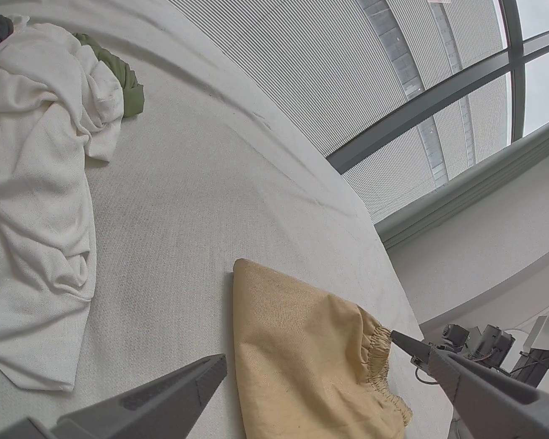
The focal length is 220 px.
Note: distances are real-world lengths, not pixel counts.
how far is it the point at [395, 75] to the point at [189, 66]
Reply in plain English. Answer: The distance separating the point at [395, 75] and the point at [189, 66] is roughly 116.8 centimetres.
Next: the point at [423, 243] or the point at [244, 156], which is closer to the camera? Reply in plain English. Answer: From the camera's viewpoint, the closer of the point at [423, 243] and the point at [244, 156] is the point at [244, 156].
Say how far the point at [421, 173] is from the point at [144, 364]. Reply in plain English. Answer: The point at [421, 173] and the point at [144, 364] are 185.4 centimetres apart.
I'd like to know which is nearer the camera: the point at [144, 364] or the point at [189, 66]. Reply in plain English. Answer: Comparing the point at [144, 364] with the point at [189, 66], the nearer to the camera is the point at [144, 364].
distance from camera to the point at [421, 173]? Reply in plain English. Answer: The distance from the camera to the point at [421, 173] is 144.1 centimetres.
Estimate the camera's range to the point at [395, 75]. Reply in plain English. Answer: Measured from the camera, the point at [395, 75] is 103.0 centimetres away.
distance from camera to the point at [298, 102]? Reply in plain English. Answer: The camera's distance to the point at [298, 102] comes out to 113.8 centimetres.
